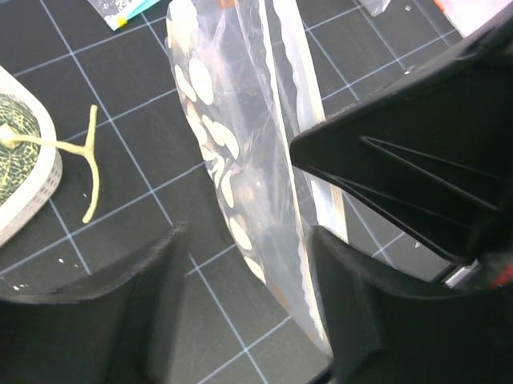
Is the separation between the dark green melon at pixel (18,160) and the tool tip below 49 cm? yes
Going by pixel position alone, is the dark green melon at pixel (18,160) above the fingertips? yes
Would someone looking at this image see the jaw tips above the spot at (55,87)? no
